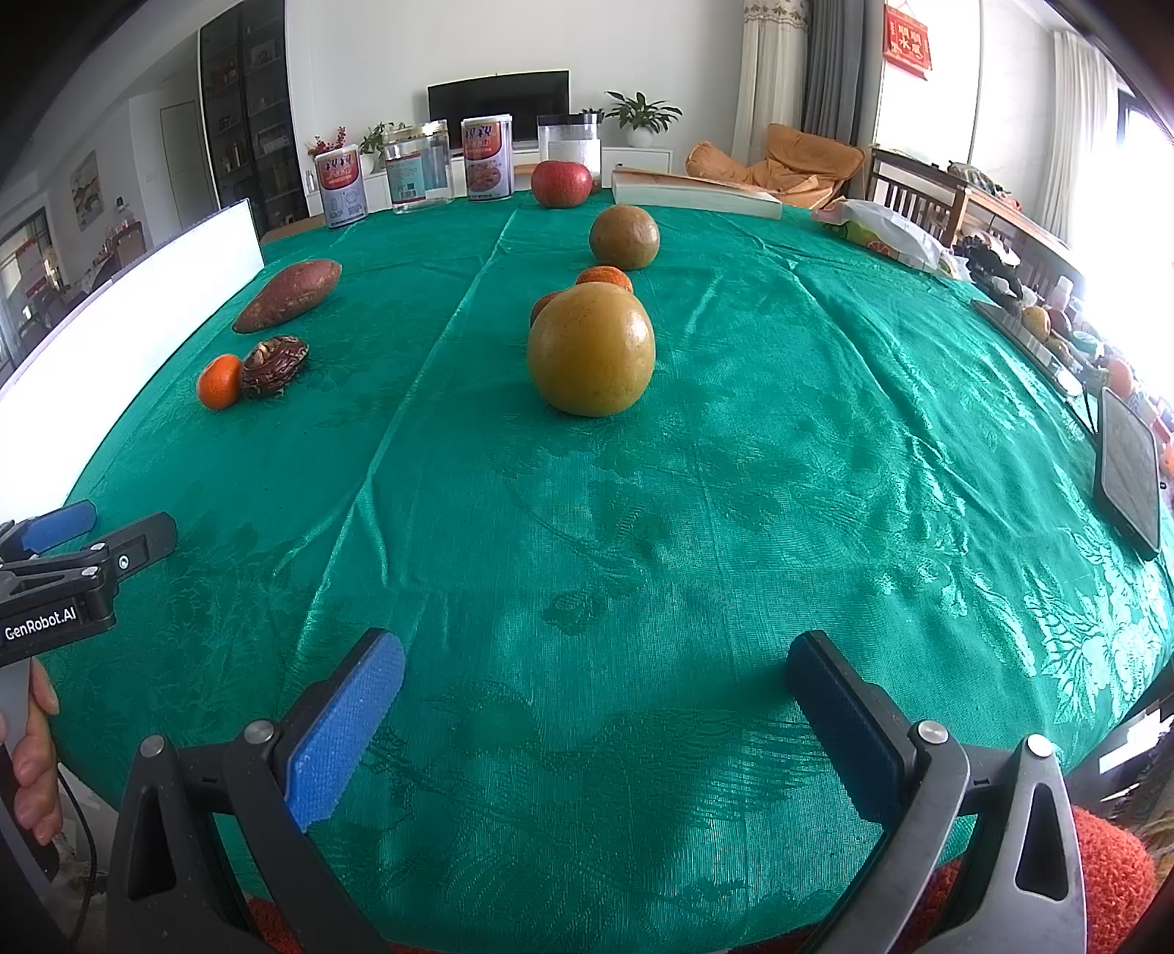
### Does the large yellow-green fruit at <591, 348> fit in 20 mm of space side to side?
no

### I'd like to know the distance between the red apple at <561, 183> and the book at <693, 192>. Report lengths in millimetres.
157 mm

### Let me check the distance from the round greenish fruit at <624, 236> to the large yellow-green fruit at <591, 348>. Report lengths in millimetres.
172 mm

